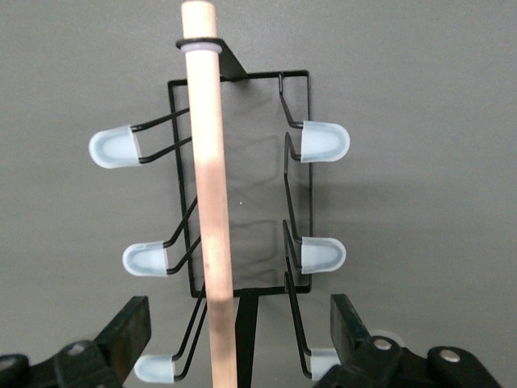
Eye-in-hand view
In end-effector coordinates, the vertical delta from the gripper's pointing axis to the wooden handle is 13.7 centimetres up.
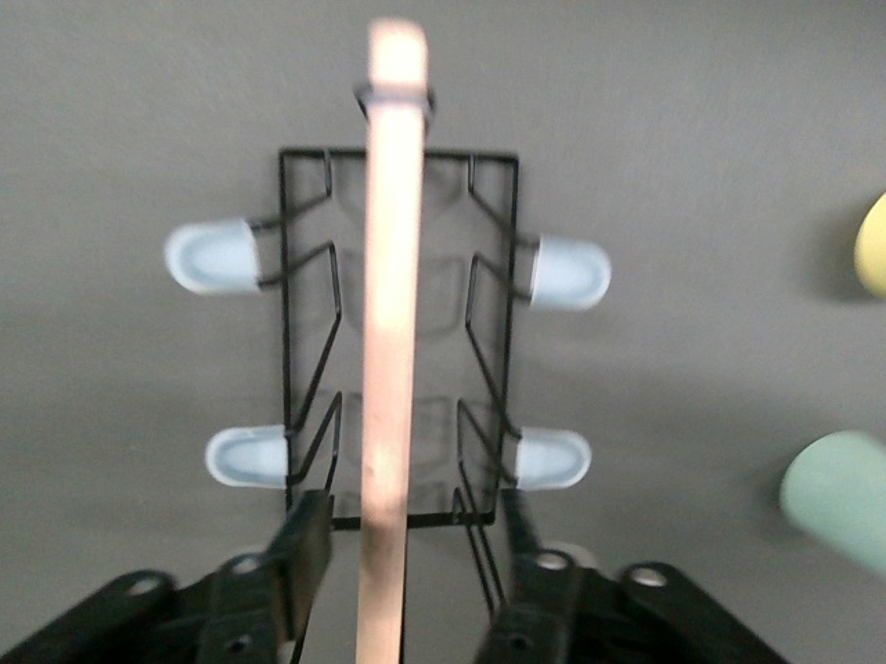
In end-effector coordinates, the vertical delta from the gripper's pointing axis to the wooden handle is 13.9 centimetres up.
